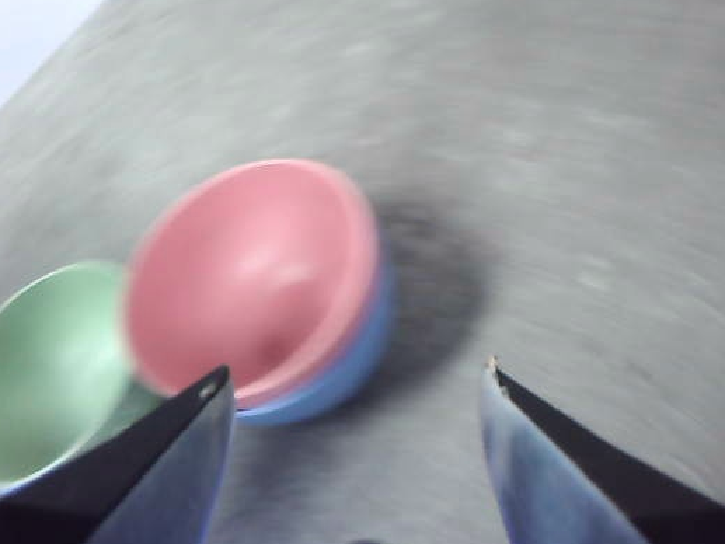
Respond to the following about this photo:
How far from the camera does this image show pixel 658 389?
12.49 inches

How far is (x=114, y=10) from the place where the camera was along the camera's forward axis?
0.803 m

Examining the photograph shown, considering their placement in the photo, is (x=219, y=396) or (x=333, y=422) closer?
(x=219, y=396)

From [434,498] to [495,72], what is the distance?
0.313m

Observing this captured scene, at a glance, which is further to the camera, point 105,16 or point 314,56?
point 105,16

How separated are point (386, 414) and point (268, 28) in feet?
1.438

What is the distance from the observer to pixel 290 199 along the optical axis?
0.380 metres

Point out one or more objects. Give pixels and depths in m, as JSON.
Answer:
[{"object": "green bowl", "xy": [30, 376], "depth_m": 0.437}, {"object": "red bowl", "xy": [254, 276], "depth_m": 0.412}]

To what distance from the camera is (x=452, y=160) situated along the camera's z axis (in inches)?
17.70

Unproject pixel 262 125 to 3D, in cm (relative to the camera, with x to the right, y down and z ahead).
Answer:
(-8.8, -12.9, 55.3)

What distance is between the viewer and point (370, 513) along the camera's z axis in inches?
13.41

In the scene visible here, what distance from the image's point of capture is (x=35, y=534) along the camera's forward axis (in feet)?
0.207

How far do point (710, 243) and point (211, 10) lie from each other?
57.6cm

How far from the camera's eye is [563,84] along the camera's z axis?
17.58 inches

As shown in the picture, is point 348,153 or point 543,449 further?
point 348,153

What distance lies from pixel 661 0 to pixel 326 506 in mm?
413

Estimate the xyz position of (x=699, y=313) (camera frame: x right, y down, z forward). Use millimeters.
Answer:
(173, 21, 329)

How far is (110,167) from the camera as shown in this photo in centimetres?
60.9
